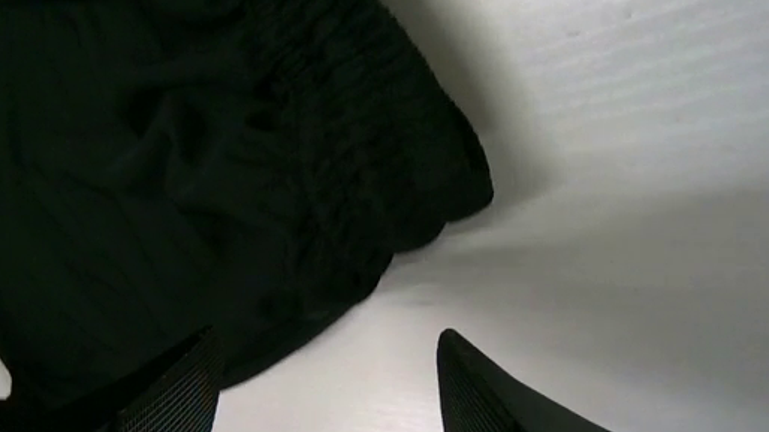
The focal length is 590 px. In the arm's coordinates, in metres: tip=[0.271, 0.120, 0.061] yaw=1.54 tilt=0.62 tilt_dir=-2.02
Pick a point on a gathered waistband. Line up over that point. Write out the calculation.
Gathered waistband: at (368, 159)
Going straight down, the gripper lands at: (427, 238)
Error right in the image ~ -0.004 m
Error up in the image ~ 0.038 m
Image right, in the arm's axes = (cos(yaw), sin(yaw)) = (cos(1.54), sin(1.54)) = (0.031, 1.000)
Image up, in the arm's axes = (-sin(yaw), cos(yaw)) = (-1.000, 0.031)
Move = error right * image right + error up * image up = -0.004 * (0.031, 1.000) + 0.038 * (-1.000, 0.031) = (-0.038, -0.003) m
Target = tip + move = (0.271, 0.120) + (-0.038, -0.003) = (0.233, 0.117) m
Distance to move = sqrt((-0.038)**2 + (-0.003)**2) = 0.038 m
Already lined up (within 0.02 m)? 0.038 >= 0.02, so no
